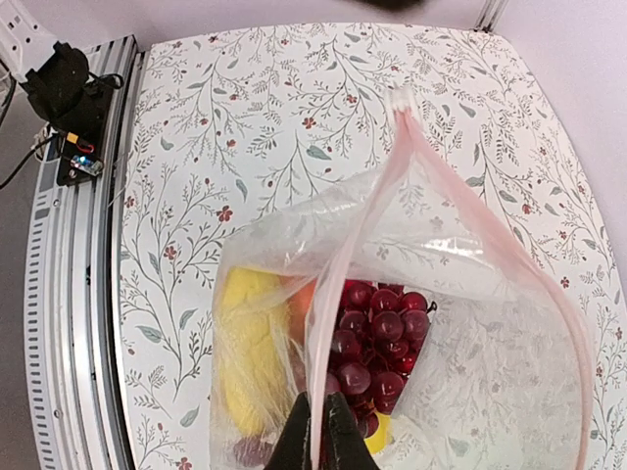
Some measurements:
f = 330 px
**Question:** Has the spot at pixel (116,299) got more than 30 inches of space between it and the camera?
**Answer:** no

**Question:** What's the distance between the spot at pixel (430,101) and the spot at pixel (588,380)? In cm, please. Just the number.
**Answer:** 46.4

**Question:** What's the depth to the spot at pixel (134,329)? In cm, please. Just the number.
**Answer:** 32.2

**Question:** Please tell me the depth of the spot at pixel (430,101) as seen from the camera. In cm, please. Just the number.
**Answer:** 45.3

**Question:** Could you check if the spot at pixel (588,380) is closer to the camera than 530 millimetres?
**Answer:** yes

